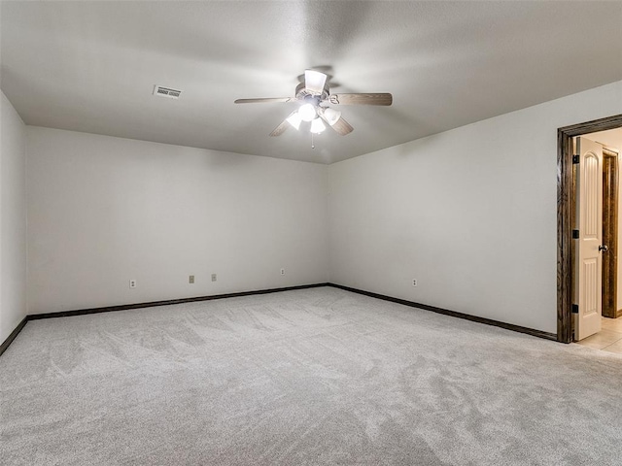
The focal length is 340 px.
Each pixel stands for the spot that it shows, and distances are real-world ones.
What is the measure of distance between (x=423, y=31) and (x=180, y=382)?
3.04m

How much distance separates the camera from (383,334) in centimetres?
363

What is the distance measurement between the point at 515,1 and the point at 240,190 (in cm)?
462

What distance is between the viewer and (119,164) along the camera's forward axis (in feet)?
15.9

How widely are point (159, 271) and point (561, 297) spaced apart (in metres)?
5.14

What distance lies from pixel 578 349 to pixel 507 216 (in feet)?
4.91

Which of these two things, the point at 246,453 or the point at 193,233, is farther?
the point at 193,233

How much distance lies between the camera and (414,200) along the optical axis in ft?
16.5

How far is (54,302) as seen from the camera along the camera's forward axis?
4.43 m

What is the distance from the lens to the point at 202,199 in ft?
18.0

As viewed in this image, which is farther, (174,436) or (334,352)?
(334,352)

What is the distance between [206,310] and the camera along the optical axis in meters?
4.78

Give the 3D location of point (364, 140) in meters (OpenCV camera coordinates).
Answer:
(0.80, -1.37, 4.96)

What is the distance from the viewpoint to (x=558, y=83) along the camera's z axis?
304 cm

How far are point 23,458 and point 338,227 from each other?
5401 mm

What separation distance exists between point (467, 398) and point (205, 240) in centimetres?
440

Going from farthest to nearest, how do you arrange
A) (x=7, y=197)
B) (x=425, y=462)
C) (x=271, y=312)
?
(x=271, y=312) > (x=7, y=197) > (x=425, y=462)

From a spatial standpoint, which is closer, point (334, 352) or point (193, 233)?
point (334, 352)

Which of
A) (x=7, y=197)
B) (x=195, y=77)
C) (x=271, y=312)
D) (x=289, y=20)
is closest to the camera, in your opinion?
(x=289, y=20)

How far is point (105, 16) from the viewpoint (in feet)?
6.78

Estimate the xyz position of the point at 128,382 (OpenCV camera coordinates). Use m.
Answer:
(-1.38, 1.13, 2.54)

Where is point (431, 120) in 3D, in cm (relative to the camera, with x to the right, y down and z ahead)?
(147, -137, 410)

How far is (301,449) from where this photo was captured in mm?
1757
